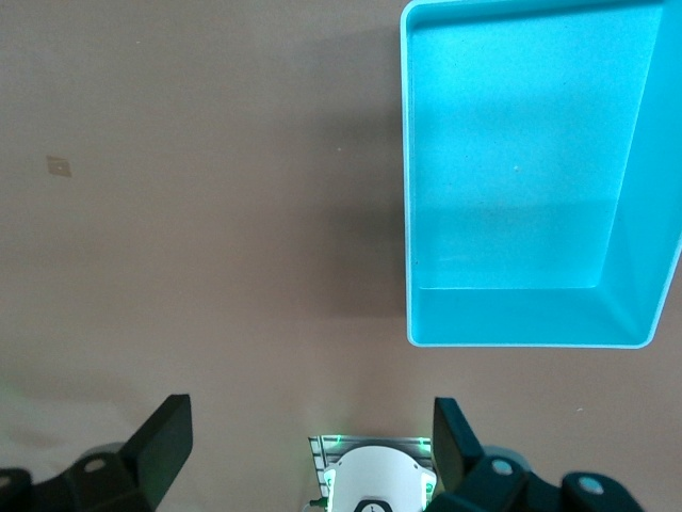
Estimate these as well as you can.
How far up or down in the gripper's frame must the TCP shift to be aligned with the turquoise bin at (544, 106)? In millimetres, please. up by 181 mm
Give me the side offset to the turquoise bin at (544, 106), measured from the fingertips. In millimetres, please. right by 213 mm
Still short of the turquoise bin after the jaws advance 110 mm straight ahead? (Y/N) Y
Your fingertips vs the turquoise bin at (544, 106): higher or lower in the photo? lower
